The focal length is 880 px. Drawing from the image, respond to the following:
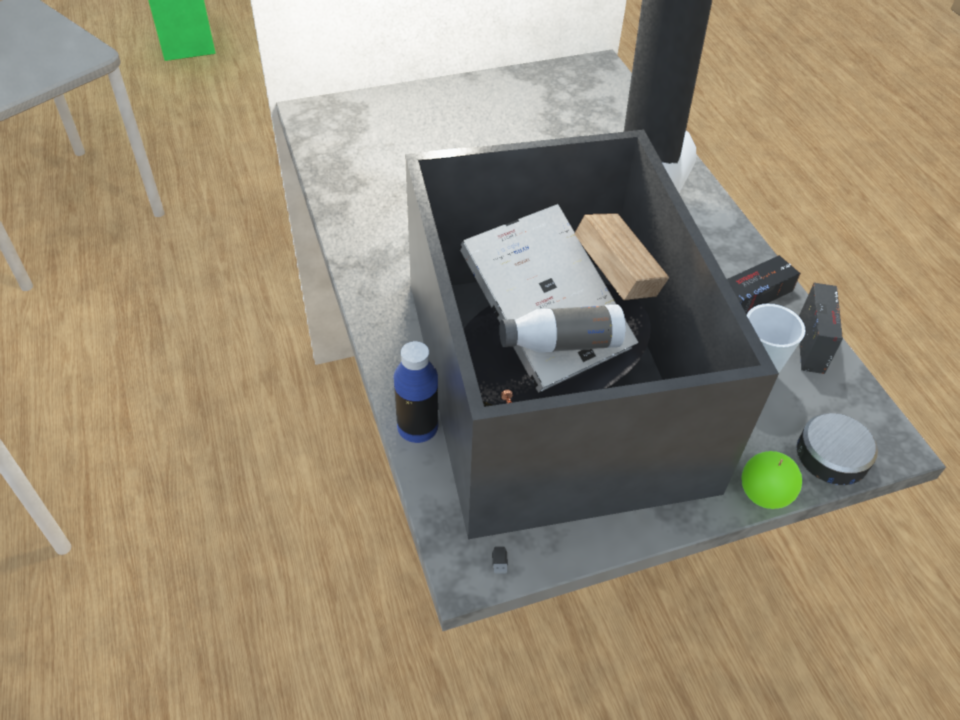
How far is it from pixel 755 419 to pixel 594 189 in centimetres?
39.1

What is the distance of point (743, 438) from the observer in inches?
36.19

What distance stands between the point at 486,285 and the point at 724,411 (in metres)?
0.301

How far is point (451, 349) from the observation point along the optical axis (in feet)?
2.861

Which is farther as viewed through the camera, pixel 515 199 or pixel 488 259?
pixel 515 199

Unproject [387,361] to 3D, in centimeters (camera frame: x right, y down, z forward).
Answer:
(-11.8, 0.2, 112.2)

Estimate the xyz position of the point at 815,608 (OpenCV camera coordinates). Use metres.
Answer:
(0.636, 0.471, 1.660)

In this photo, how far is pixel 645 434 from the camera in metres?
0.873

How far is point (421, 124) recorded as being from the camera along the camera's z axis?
1.456 m

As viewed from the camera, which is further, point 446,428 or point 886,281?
point 886,281

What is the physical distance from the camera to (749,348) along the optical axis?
0.865 metres

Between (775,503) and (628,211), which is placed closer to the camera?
(775,503)

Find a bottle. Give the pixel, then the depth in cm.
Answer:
(566, 329), 94.7 cm

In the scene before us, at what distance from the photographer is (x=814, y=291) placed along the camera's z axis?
1.130 m

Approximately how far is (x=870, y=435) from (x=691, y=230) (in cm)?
32.6

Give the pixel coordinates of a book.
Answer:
(541,280)

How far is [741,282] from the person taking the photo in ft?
3.882

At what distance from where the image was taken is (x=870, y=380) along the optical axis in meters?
1.126

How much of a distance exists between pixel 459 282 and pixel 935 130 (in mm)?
2140
